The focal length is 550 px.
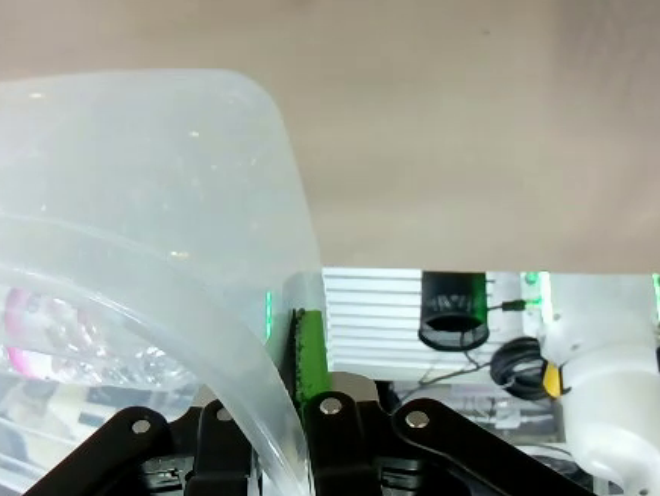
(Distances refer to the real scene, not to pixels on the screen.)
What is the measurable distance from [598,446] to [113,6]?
52.7 centimetres

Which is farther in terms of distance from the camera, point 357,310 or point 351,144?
point 357,310

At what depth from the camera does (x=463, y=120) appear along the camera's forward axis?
12.90 inches

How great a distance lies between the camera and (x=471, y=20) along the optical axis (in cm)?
27.5

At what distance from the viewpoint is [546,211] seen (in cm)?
37.7

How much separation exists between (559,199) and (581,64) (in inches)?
4.34

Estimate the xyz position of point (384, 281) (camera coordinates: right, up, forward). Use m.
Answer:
(0.070, -0.042, 0.699)

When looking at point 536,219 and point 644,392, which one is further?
point 644,392

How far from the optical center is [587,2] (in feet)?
0.833

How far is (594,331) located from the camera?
50.8 cm

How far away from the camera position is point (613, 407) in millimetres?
453

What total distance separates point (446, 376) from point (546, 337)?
30.5cm

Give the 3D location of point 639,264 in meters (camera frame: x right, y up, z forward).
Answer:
(0.256, -0.016, 0.408)

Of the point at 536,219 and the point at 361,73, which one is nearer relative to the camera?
the point at 361,73

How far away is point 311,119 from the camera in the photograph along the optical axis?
34.0cm

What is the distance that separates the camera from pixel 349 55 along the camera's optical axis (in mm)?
302

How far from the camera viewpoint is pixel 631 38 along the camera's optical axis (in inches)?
10.44

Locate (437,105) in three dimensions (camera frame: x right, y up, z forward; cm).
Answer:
(6.6, 8.5, 32.1)

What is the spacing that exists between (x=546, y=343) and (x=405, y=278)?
0.194m

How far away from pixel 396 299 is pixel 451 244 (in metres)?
0.316

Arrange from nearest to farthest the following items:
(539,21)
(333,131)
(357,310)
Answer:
(539,21)
(333,131)
(357,310)

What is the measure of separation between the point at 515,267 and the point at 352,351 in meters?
0.455

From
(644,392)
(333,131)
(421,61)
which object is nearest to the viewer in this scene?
(421,61)
